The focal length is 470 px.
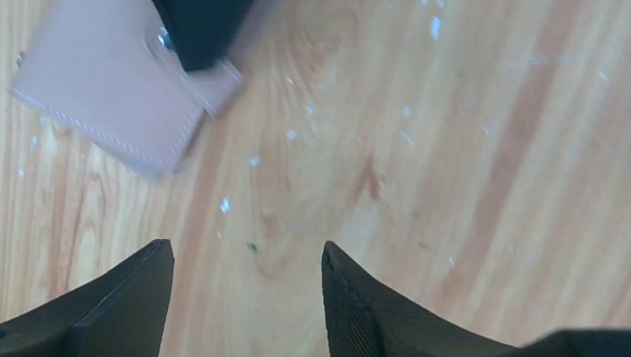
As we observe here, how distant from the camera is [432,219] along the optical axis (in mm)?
242

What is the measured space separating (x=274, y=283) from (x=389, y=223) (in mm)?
65

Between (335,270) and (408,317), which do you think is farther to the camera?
(335,270)

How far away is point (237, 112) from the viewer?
214mm

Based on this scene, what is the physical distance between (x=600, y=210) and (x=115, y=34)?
24.7cm

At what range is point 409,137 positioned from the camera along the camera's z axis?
22.9cm

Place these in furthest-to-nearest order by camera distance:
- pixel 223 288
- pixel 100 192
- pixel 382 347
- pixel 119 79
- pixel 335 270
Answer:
1. pixel 223 288
2. pixel 100 192
3. pixel 119 79
4. pixel 335 270
5. pixel 382 347

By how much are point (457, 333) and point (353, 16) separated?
0.163 m

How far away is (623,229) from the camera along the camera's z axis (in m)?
0.258

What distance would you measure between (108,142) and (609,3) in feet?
0.754

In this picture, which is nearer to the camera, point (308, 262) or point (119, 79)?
point (119, 79)

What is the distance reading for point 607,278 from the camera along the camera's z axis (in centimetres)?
26.5

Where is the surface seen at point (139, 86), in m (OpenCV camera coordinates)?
(-0.075, -0.039, 0.193)

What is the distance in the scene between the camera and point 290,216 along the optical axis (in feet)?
0.759

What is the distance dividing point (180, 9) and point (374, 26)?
3.50 inches

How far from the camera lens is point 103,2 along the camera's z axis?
183 millimetres

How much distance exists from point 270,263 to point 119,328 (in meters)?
0.147

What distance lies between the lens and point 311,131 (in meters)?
0.221

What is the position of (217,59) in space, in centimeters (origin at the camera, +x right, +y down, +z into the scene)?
(-3.8, -4.6, 17.9)

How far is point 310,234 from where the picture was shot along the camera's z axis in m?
0.235

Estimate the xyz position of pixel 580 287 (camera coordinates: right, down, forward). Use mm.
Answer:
(139, 58, 264)

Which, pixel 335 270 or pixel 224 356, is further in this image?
pixel 224 356

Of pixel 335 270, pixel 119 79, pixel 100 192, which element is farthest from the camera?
pixel 100 192
